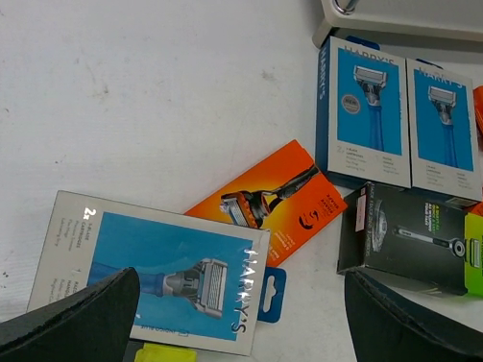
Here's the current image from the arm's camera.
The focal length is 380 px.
> Is the light blue pack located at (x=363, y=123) less than 5 centimeters wide from edge to edge? True or false?
false
> Which way sideways should the light blue pack move so that it sits halfway across the photo horizontally?
left
